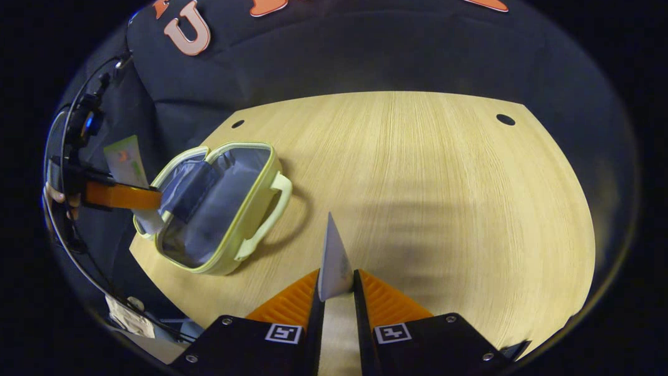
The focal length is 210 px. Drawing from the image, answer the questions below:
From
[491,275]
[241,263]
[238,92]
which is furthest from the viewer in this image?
[238,92]

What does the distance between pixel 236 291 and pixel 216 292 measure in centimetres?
4.8

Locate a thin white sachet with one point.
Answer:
[334, 261]

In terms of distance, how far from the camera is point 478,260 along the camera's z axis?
0.204m

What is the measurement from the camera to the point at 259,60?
49.7 cm

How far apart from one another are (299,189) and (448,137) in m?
0.330

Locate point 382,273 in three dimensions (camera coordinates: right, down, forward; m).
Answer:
(0.063, 0.126, 0.236)

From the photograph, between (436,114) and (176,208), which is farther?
(436,114)

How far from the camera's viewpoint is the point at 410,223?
27.2 centimetres

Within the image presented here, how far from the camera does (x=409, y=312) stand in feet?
0.264

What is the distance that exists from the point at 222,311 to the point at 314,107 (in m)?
0.630

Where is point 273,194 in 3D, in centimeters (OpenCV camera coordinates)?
(-10.9, 1.4, 34.8)

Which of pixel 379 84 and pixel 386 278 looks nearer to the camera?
pixel 386 278

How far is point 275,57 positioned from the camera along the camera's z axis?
48.2cm

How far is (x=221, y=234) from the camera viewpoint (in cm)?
33.0

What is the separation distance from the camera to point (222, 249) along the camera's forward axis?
243 millimetres

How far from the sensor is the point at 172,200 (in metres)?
0.342

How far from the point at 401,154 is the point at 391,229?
173 mm
